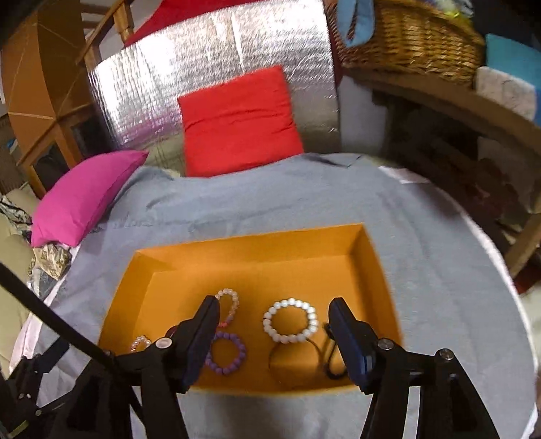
Input: Need depth of the surface at x=434, y=123 from the camera. Reply in plain English.
Output: Around 62 cm.
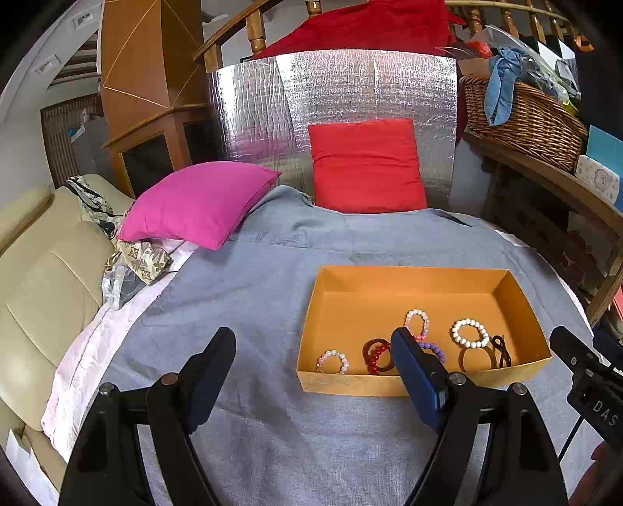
Input: Need depth of the surface at x=129, y=245 from the camera. Reply in plain English.
Output: Around 55 cm.
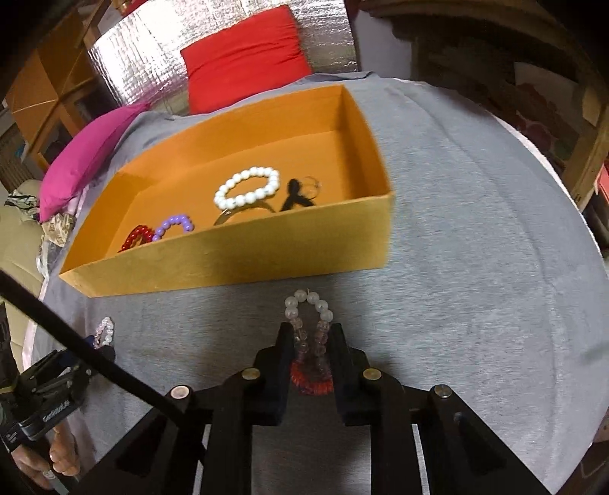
Input: Need depth of the surface at x=249, y=325 from the camera. Reply in plain English.
Output: Around 15 cm.
